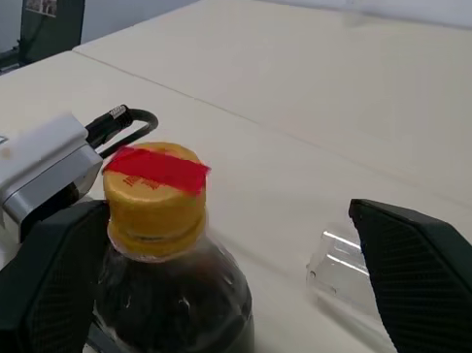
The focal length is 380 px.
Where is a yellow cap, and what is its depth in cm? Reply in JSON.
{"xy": [154, 197], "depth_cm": 9.1}
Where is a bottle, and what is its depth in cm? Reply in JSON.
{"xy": [172, 306], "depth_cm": 11.1}
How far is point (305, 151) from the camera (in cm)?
36.6
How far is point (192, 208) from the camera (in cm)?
9.5
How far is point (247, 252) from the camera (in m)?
0.28
